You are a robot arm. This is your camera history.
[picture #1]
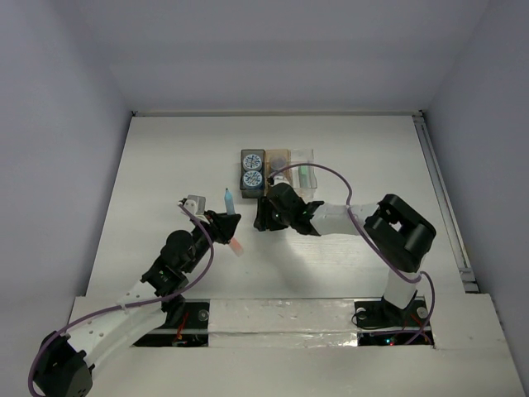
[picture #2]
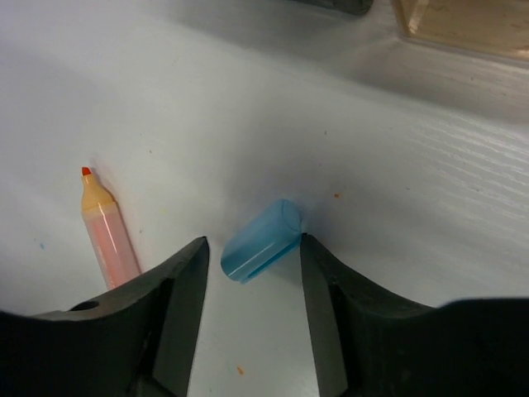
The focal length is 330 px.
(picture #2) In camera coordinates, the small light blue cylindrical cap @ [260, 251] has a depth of 6 in.
